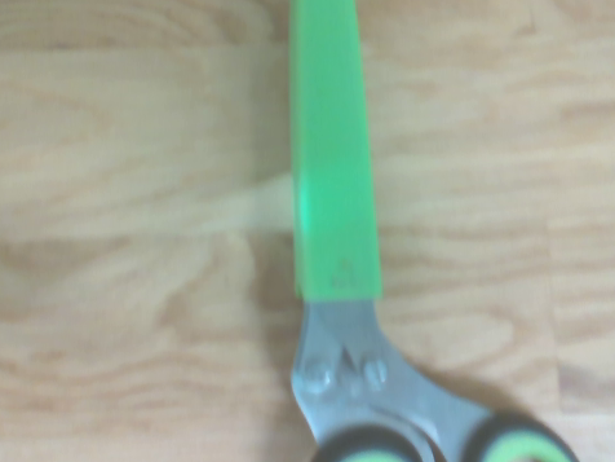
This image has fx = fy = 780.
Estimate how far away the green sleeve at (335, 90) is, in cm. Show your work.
Real size ≈ 1.8 cm
Endpoints: (290, 93), (365, 89)
Apparent size = √((365 - 290)² + (93 - 89)²) = 75 px
Depth = focal length · real size / apparent size = 780 · 1.8 / 75 = 18.7 cm
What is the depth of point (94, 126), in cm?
21.2
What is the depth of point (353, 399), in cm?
19.4
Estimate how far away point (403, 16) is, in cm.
21.6
